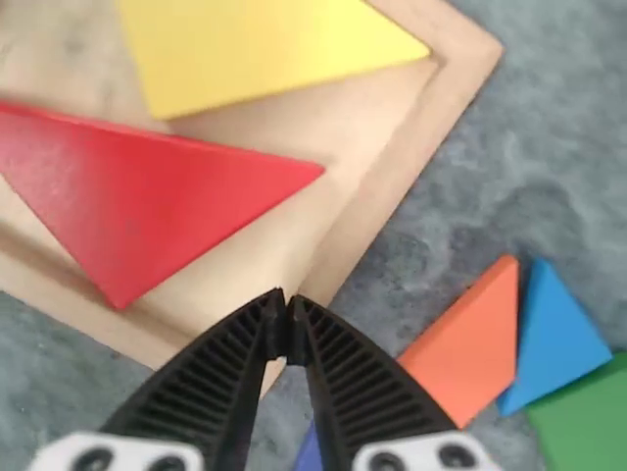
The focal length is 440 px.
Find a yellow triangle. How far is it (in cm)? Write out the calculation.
Location: (206, 53)
Edges: (135, 59), (415, 59)
Span in pixels = 415 - 135 = 280 px
Physical span ≈ 6.7 cm
Depth = focal length × physical span / span in pixels = 440 × 6.7 / 280 = 10.5 cm
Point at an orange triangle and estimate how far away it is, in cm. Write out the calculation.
Location: (462, 360)
Edges: (451, 306), (514, 371)
Span in pixels = √((514 - 451)² + (371 - 306)²) = 91 px
Physical span ≈ 2.5 cm
Depth = focal length × physical span / span in pixels = 440 × 2.5 / 91 = 12.1 cm
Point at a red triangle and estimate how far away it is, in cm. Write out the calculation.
Location: (135, 203)
Edges: (130, 300), (162, 135)
Span in pixels = √((162 - 130)² + (300 - 135)²) = 168 px
Physical span ≈ 4.6 cm
Depth = focal length × physical span / span in pixels = 440 × 4.6 / 168 = 12.0 cm
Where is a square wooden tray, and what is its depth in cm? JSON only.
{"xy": [375, 127], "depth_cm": 11.4}
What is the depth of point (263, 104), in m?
0.11
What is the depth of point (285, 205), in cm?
12.0
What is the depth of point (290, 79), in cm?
10.7
